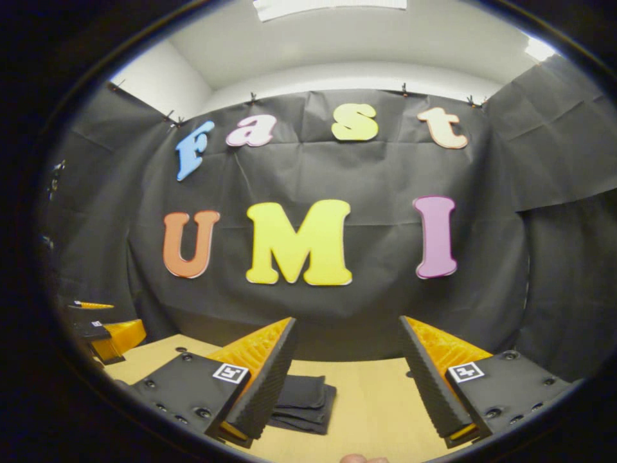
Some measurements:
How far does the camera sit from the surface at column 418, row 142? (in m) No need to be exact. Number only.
2.2
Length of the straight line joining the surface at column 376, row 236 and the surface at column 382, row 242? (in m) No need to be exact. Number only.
0.1
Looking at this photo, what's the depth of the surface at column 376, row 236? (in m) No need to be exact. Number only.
2.1
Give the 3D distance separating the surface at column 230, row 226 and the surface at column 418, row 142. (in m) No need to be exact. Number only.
2.7
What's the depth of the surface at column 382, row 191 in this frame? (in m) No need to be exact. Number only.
2.2
